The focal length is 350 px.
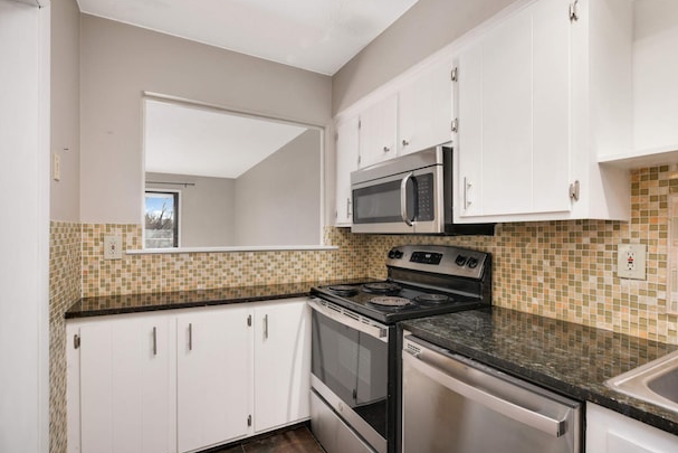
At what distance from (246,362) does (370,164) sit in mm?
1404

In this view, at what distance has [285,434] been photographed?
213 cm

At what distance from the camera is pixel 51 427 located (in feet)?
4.43

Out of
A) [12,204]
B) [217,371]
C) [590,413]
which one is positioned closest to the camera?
[590,413]

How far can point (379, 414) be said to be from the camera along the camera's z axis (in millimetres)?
1544

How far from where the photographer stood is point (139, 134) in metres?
2.09

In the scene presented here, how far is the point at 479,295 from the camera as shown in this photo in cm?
179

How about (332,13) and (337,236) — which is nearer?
(332,13)

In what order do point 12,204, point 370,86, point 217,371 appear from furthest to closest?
point 370,86
point 217,371
point 12,204

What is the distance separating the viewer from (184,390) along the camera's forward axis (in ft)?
5.94

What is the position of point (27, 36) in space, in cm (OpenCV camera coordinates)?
(-110, -67, 123)

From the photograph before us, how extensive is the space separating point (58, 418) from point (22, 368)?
0.40 metres

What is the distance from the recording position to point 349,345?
1782 mm

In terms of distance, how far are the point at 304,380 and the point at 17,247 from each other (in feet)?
5.16

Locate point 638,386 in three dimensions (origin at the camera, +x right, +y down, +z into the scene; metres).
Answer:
(0.74, 0.40, 0.89)

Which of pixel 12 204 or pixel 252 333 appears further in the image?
pixel 252 333

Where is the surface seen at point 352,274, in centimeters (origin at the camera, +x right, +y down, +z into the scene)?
(10, 38, 277)

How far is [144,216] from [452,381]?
1886 millimetres

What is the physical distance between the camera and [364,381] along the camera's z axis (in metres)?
1.66

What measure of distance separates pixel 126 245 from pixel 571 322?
2276mm

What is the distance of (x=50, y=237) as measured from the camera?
4.48ft

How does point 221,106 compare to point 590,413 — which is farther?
point 221,106

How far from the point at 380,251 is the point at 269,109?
1.32 meters
